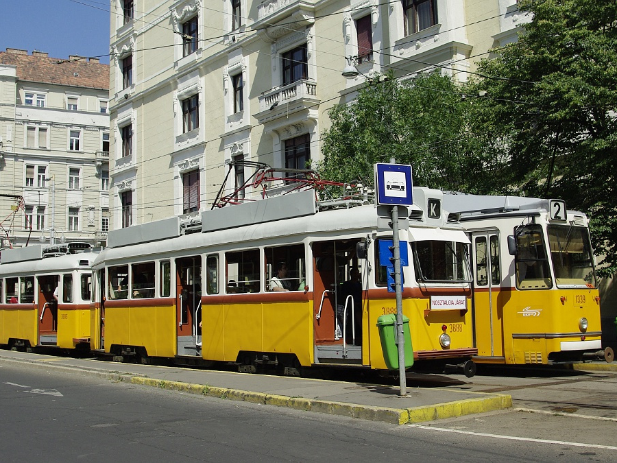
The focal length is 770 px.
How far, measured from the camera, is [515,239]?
14057 mm

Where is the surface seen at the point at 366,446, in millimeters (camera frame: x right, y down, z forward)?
(598, 2222, 7900)

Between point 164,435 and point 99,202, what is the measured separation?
200 ft

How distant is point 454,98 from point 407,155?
223cm

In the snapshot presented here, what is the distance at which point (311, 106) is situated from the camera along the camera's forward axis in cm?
3022

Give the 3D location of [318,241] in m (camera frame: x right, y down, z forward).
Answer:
(0.17, 0.17, 13.36)

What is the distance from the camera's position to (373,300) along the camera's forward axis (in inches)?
493

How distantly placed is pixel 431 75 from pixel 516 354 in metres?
10.6

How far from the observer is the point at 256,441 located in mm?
8260

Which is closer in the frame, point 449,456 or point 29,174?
point 449,456

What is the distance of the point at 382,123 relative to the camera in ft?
71.1

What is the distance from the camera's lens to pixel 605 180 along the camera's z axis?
1735cm

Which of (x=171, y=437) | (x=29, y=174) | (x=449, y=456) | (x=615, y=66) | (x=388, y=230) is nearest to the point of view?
(x=449, y=456)

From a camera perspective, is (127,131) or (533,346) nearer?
(533,346)

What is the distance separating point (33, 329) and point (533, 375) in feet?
51.9

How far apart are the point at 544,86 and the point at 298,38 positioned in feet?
53.0

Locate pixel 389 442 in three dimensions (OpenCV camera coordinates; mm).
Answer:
(861, 2231, 8114)

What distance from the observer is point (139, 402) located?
38.2ft

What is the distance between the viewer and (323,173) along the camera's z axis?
2289 cm

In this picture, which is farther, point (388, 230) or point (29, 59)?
point (29, 59)

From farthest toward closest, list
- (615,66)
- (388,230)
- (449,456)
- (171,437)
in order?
(615,66) > (388,230) > (171,437) > (449,456)

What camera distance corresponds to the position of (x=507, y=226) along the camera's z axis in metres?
14.4

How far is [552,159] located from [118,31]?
3190cm
